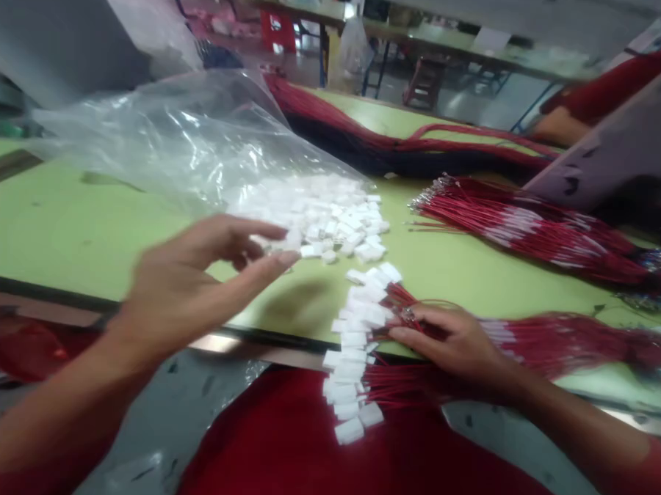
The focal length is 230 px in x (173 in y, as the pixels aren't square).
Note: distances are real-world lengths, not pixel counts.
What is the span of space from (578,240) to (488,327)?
274 millimetres

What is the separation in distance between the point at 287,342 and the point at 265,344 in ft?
0.095

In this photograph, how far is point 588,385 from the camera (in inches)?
10.35

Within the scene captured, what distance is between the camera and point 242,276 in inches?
6.65

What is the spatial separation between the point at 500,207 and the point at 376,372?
434 millimetres

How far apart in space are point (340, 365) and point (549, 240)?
408 millimetres

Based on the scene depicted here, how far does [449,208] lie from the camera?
0.421 m

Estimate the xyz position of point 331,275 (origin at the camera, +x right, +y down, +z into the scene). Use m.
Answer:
(0.004, 0.057, 0.358)

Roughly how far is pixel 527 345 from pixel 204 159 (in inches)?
20.99

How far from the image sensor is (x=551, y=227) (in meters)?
0.359

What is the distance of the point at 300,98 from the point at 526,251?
0.794 m

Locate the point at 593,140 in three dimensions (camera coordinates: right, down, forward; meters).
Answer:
(0.416, -0.225, 0.307)

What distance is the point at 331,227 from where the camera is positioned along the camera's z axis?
0.375 metres

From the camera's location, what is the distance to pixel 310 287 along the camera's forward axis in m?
0.349

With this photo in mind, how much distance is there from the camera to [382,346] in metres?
0.287

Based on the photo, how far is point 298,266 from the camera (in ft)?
1.238

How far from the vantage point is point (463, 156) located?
0.553 metres

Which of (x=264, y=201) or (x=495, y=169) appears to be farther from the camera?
(x=495, y=169)

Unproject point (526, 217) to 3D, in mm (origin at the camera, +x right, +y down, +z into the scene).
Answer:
(344, -70, 360)
